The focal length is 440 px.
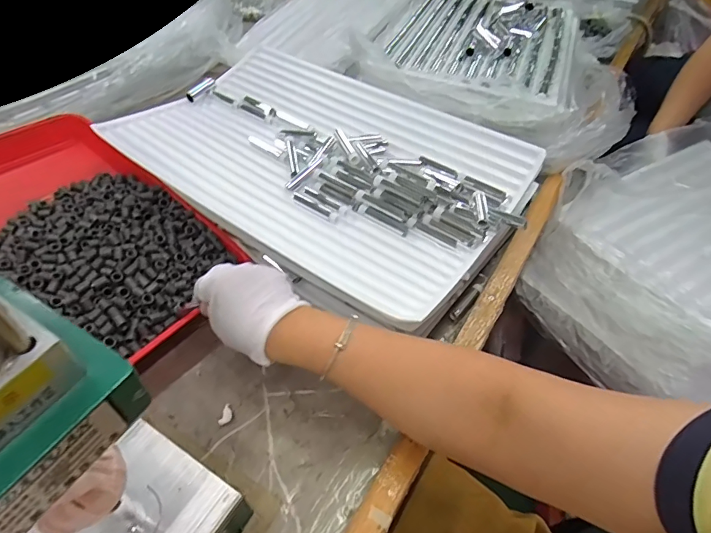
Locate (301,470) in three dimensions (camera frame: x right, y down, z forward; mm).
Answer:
(-50, 192, 418)

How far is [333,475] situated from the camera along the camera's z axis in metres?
0.416

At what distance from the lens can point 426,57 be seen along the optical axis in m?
0.751

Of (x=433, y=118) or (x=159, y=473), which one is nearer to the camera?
(x=159, y=473)

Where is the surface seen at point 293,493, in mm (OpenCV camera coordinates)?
(-56, 207, 405)

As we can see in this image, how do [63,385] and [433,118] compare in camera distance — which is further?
[433,118]

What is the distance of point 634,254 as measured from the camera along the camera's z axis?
0.645m

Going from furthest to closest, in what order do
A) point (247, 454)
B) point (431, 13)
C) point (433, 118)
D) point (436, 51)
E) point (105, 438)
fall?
point (431, 13) > point (436, 51) > point (433, 118) > point (247, 454) > point (105, 438)

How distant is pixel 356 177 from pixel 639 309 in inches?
16.35

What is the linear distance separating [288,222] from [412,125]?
24.5cm

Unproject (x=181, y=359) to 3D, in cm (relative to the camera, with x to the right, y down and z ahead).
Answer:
(-19.7, 10.5, 50.3)

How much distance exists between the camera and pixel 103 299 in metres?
0.494

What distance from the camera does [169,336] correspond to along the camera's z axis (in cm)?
48.9

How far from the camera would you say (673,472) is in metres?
0.218

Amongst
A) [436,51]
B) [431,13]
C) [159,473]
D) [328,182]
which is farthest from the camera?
[431,13]

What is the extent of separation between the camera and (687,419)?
0.222m

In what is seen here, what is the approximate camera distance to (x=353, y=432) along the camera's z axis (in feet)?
1.454

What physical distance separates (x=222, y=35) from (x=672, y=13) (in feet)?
4.675

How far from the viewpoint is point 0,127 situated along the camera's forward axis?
2.260 feet

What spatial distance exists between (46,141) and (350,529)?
637 millimetres

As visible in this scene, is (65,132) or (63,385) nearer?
(63,385)

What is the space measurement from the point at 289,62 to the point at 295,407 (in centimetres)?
53.6

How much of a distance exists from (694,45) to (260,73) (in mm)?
1631
